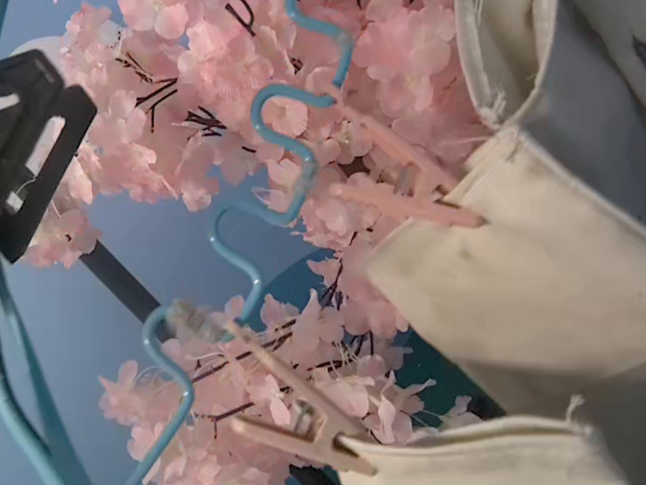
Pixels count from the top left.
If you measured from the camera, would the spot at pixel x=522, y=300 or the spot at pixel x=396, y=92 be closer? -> spot at pixel x=522, y=300
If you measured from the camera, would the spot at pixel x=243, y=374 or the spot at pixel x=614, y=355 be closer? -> spot at pixel x=614, y=355
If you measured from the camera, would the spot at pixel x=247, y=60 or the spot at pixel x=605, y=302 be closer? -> spot at pixel x=605, y=302
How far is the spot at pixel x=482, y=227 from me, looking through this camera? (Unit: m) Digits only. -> 0.272
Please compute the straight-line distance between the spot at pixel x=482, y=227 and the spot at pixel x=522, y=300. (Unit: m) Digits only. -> 0.035
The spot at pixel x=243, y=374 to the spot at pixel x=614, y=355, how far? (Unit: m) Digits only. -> 0.226
